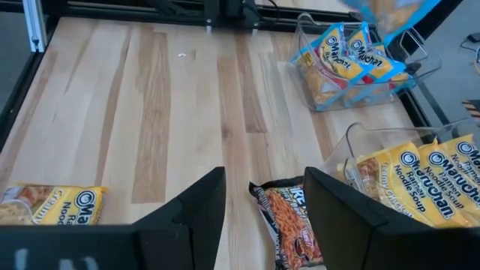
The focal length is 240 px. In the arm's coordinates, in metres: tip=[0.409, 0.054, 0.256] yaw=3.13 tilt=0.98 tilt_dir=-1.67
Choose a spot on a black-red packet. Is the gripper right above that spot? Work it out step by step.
Black-red packet: at (289, 217)
Going straight down, the gripper lands at: (226, 262)
Gap right in the image ≈ 0.076 m
Gap up in the image ≈ 0.048 m
Image right, in the arm's axes = (cos(yaw), sin(yaw)) = (cos(3.13), sin(3.13)) = (-1.000, 0.012)
Image up, in the arm's axes = (-sin(yaw), cos(yaw)) = (-0.012, -1.000)
Move = gap right × image right + gap up × image up = 0.076 × (-1.000, 0.012) + 0.048 × (-0.012, -1.000) = (-0.077, -0.047) m
New position = tip + move = (0.409, 0.054) + (-0.077, -0.047) = (0.332, 0.007) m
Distance to move = √((-0.077)² + (-0.047)²) = 0.090 m
Lined up (within 0.02 m)? 0.090 ≥ 0.02, so no
